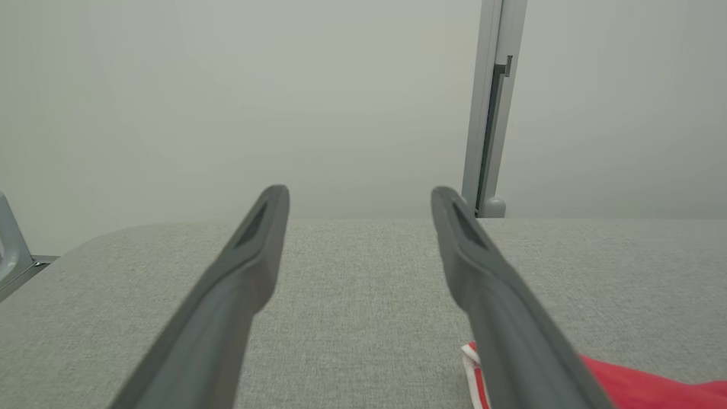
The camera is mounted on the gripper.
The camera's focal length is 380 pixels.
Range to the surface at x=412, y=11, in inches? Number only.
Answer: 22
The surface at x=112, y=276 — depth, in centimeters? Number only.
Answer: 35
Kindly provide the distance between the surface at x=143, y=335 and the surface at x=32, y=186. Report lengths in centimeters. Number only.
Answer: 74
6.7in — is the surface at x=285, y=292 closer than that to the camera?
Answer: no
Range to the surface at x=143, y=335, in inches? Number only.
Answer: 11
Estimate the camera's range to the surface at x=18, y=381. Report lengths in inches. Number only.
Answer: 10
